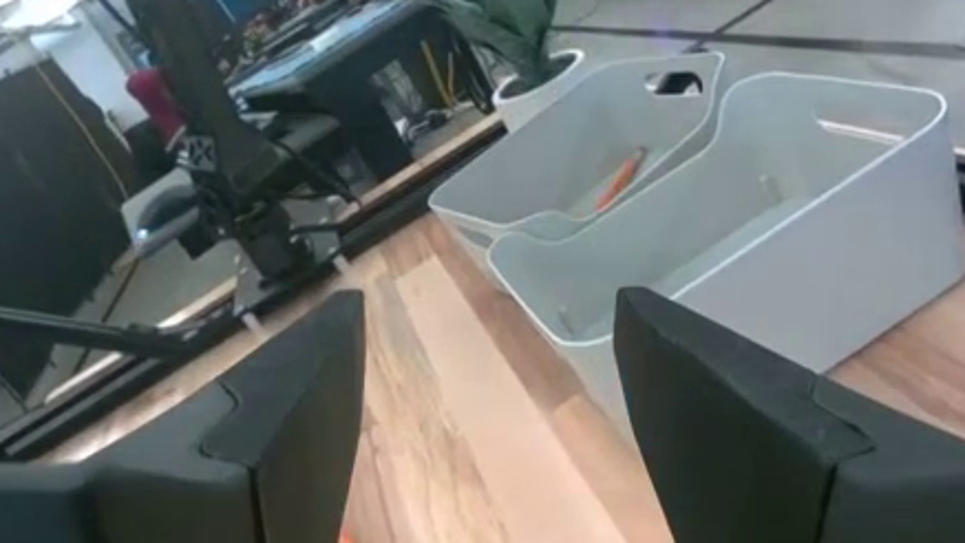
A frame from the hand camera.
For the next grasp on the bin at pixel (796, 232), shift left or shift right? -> It's right for the bin at pixel (796, 232).
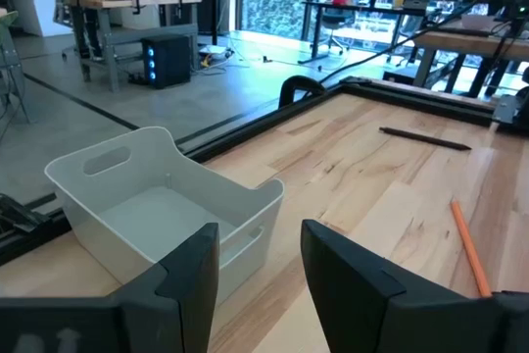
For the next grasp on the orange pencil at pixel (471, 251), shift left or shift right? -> It's right for the orange pencil at pixel (471, 251).
